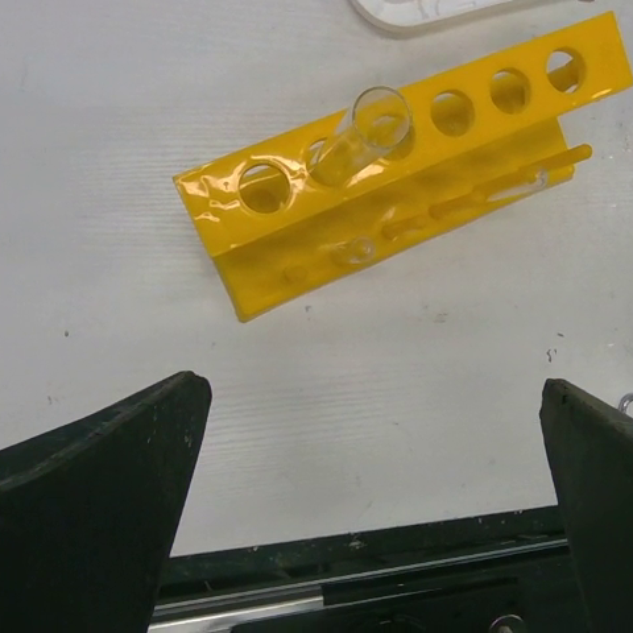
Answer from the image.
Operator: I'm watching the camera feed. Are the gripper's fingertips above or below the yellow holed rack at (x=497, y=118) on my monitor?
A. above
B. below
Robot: B.
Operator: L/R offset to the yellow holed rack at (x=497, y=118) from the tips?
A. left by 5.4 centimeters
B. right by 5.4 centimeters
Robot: B.
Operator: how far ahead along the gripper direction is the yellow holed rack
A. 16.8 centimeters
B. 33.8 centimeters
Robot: A.
